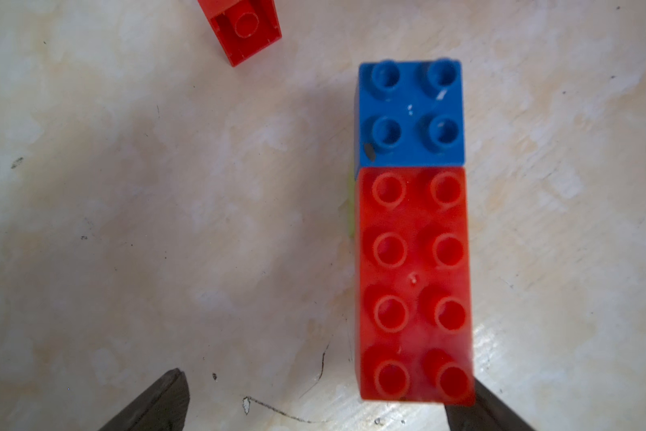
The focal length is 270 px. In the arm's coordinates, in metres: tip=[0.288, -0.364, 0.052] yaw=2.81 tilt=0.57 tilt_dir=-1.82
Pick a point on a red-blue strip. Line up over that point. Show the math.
Red-blue strip: pixel (414, 251)
Spot straight below the gripper: (316, 348)
Gap right in the picture ≈ 0.031 m
Gap up in the picture ≈ 0.043 m
Picture right, in the arm's axes = (cos(yaw), sin(yaw)) = (cos(2.81), sin(2.81)) = (-0.946, 0.326)
Picture up, in the arm's axes = (-sin(yaw), cos(yaw)) = (-0.326, -0.946)
Move = gap right × picture right + gap up × picture up = 0.031 × (-0.946, 0.326) + 0.043 × (-0.326, -0.946) = (-0.043, -0.031) m
New position = tip + move = (0.288, -0.364) + (-0.043, -0.031) = (0.245, -0.395) m
Distance to move = √((-0.043)² + (-0.031)²) = 0.053 m
Lined up before moving (within 0.02 m)? 0.053 ≥ 0.02, so no
